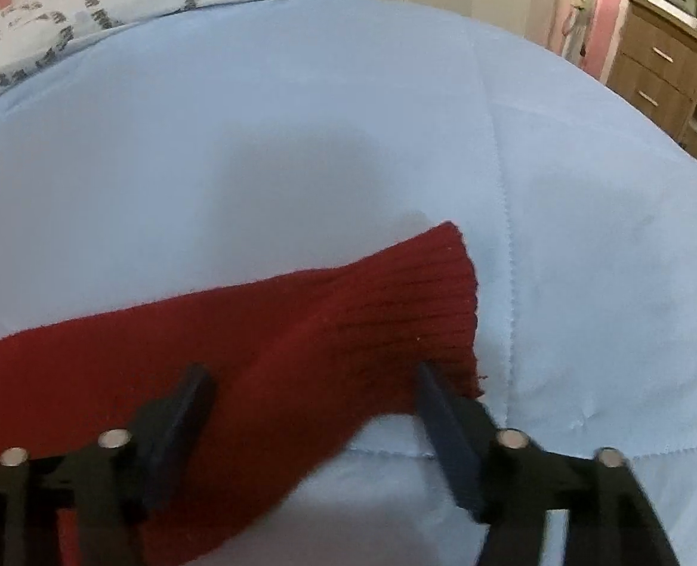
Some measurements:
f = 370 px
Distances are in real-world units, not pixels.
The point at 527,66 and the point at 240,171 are 0.32 m apart.
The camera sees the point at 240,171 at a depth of 0.19 m.
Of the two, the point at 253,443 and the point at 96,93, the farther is the point at 96,93.
